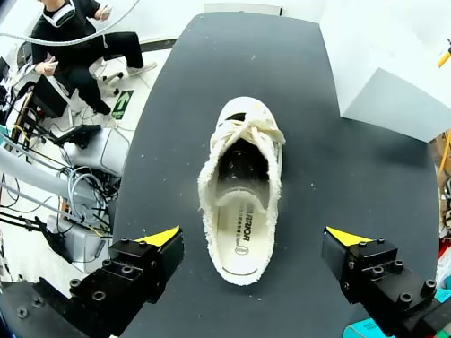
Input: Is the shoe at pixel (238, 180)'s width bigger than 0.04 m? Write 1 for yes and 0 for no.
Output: 1
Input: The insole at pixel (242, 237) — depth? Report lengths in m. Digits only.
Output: 0.229
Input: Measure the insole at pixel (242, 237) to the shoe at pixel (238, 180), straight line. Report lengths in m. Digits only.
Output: 0.082
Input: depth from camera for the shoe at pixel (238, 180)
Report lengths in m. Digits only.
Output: 0.197
